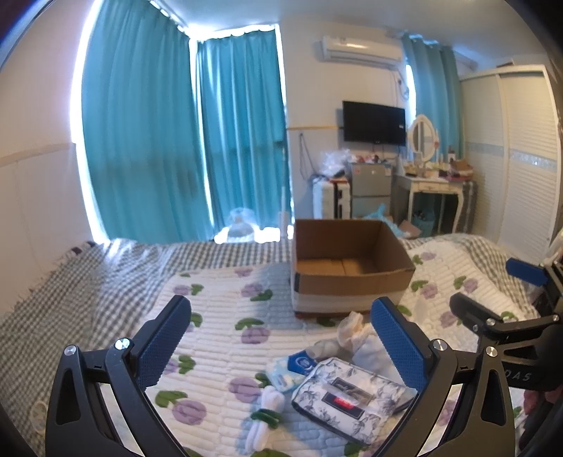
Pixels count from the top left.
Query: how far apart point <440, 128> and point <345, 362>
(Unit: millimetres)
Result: 2659 mm
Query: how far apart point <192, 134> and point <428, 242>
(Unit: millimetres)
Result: 2095 mm
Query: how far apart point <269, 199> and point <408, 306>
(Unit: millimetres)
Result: 2031 mm
